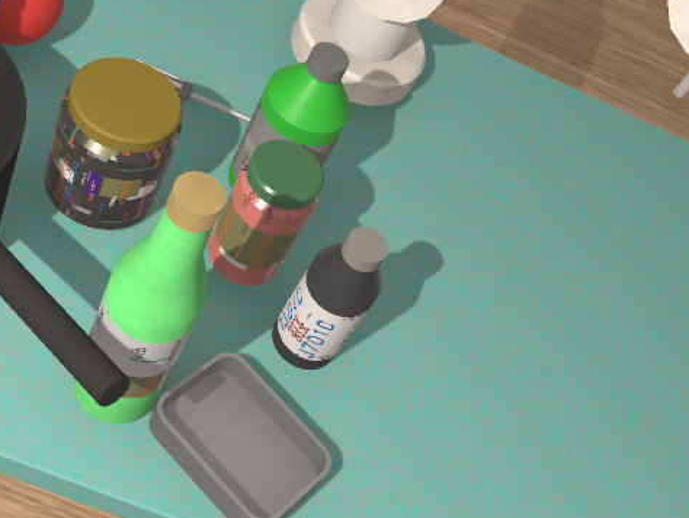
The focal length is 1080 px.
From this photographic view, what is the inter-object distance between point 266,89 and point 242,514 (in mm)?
320

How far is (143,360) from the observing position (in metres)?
0.68

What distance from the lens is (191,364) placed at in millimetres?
800

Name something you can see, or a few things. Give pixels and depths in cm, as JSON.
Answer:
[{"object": "tray", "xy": [239, 443], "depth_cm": 77.5}, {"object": "bottle", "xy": [156, 297], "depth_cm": 63.6}, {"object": "jar", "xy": [265, 213], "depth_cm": 77.8}]

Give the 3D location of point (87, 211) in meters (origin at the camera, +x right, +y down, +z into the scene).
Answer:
(-0.193, -0.036, 0.813)

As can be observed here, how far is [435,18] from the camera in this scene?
92.47 inches

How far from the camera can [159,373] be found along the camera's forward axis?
2.312 feet

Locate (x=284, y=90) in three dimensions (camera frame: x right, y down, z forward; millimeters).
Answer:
(-46, -128, 820)

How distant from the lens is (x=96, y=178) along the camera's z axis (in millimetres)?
781

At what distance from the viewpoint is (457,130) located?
105.1cm

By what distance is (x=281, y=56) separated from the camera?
1.02 metres

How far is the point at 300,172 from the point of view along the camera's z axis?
2.572ft
